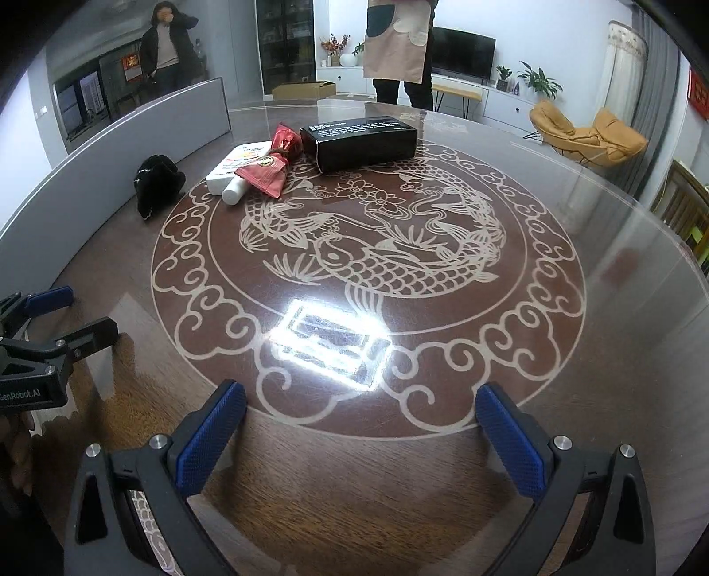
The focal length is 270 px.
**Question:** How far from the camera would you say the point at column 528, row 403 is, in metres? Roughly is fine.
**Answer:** That's 0.11 m.

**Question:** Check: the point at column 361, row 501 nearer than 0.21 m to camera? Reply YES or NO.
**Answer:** YES

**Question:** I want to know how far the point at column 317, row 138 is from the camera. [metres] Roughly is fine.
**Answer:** It's 0.21 m away.

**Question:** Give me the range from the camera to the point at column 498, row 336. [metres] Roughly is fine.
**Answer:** Roughly 0.13 m.

